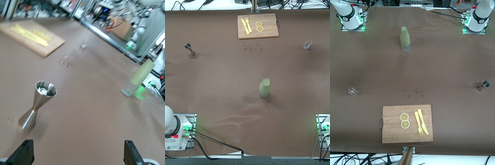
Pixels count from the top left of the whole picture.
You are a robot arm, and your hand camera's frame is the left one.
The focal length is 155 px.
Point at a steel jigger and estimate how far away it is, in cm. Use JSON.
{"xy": [38, 104], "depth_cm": 33.1}
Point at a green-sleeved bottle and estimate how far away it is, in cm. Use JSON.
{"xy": [137, 78], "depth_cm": 83.5}
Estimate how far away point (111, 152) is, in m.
0.46
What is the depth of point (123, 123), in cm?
62.6
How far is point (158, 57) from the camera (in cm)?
123.4
